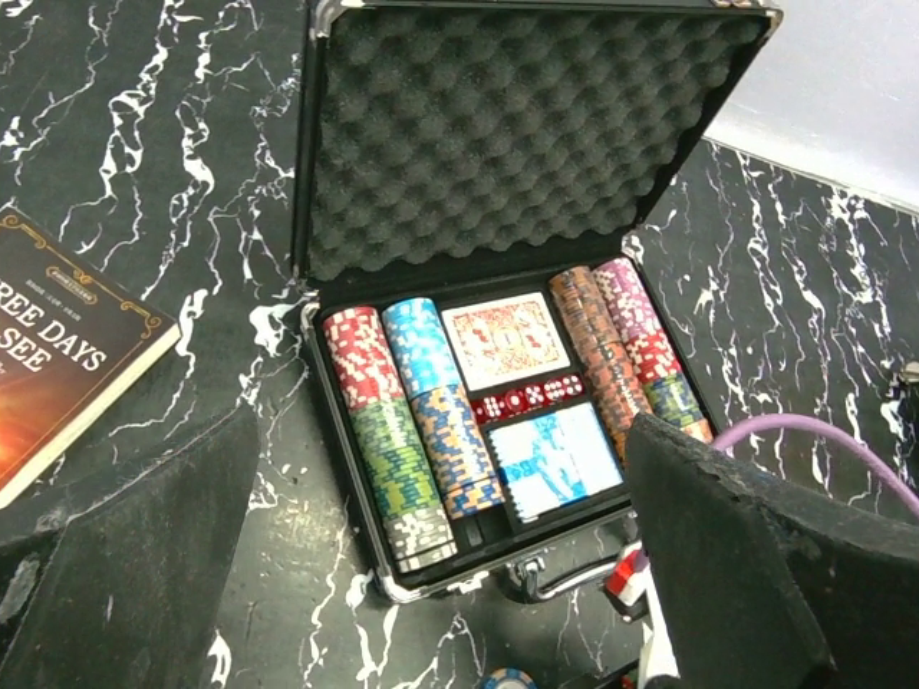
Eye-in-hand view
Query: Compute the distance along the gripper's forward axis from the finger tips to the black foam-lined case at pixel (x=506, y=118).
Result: Approximately 271 mm
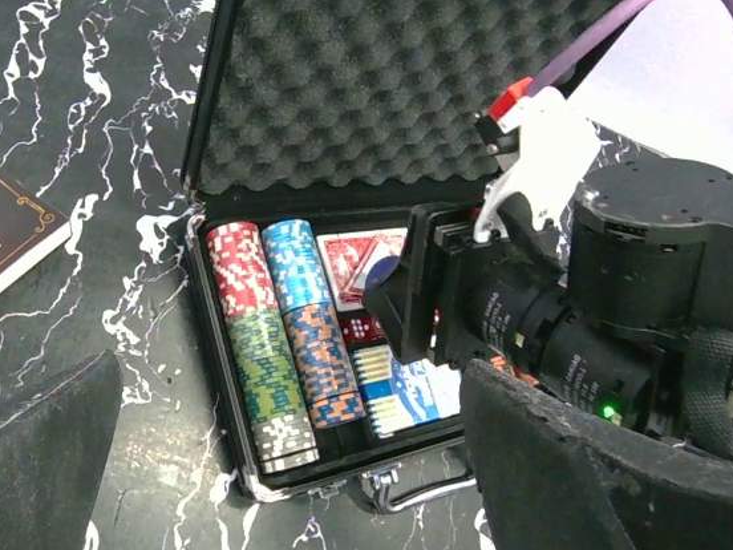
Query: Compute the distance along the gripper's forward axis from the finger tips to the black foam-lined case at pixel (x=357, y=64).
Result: Approximately 270 mm
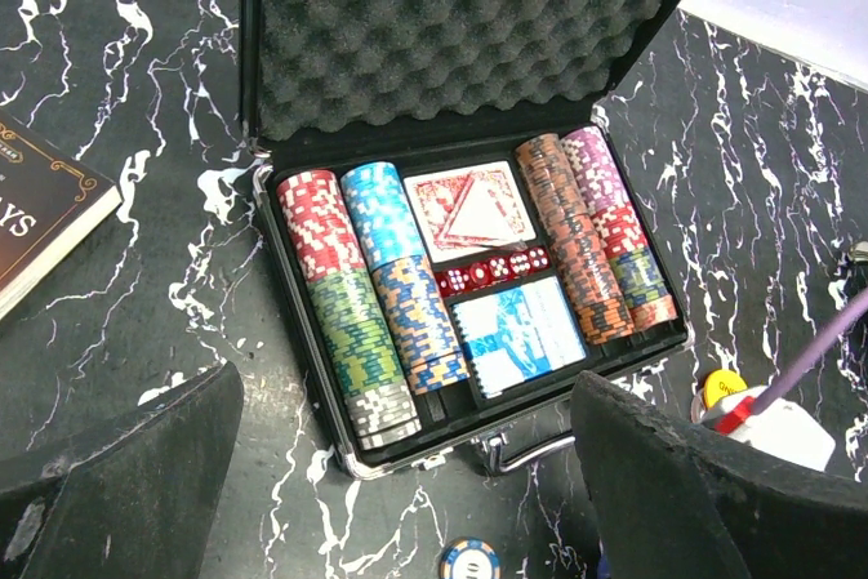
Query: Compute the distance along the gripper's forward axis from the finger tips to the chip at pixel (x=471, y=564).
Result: Approximately 25 mm
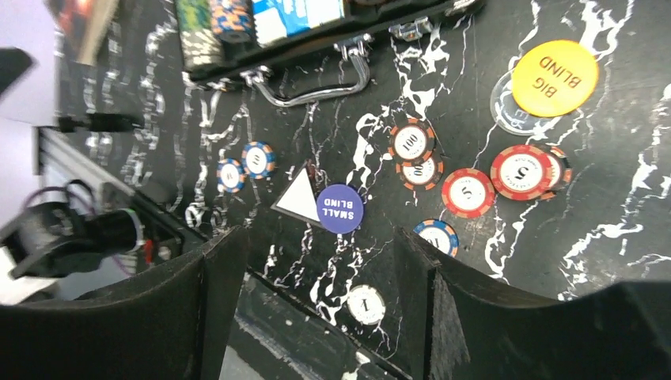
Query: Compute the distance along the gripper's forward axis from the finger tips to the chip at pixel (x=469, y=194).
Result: Approximately 88 mm
